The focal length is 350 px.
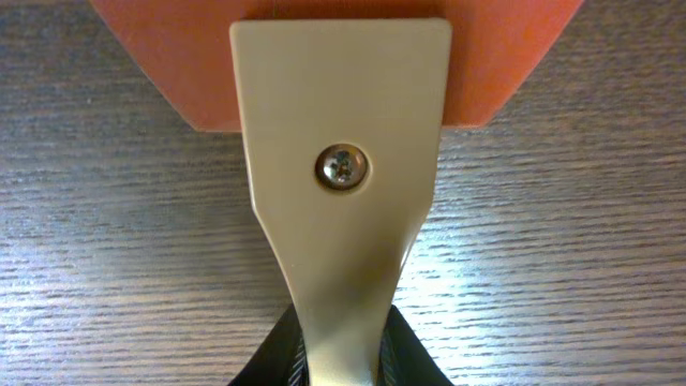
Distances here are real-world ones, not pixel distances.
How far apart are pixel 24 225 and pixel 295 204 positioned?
0.07 m

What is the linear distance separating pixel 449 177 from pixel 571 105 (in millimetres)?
31

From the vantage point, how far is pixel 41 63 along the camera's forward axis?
6.9cm

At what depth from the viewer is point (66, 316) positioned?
3.74 inches

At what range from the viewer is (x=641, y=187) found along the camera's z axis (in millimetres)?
85

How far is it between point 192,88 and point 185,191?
1.16 inches

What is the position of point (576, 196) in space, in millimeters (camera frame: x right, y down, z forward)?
(58, 1, 85)

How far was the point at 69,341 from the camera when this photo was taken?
0.10 meters

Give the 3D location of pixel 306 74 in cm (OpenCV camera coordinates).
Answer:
(-0.6, -1.9, 5.7)

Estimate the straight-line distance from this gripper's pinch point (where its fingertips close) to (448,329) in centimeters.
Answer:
3.3

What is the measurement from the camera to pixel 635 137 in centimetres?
8.0

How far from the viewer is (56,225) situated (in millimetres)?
84

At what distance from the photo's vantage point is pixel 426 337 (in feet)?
0.34

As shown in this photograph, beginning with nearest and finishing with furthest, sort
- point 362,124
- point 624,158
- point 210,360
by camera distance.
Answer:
point 362,124 < point 624,158 < point 210,360

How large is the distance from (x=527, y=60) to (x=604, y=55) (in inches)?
1.04

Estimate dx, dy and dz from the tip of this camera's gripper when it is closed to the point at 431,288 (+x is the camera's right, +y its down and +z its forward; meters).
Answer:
(0.025, -0.008, 0.000)

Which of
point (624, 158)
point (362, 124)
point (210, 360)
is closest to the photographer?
point (362, 124)

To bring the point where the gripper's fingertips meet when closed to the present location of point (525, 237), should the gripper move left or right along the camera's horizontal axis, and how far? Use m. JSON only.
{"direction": "right", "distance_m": 0.048}

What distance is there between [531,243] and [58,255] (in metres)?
0.12

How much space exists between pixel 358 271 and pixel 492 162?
41mm

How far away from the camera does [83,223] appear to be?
3.30 inches

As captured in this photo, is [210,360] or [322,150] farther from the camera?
[210,360]

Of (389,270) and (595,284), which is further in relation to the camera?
(595,284)

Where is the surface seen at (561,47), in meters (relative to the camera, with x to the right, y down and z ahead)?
(0.046, -0.030, 0.072)

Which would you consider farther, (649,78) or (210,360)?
(210,360)

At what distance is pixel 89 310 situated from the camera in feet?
0.31

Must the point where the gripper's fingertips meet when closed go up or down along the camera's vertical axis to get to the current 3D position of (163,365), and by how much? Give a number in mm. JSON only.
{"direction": "down", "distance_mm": 17}
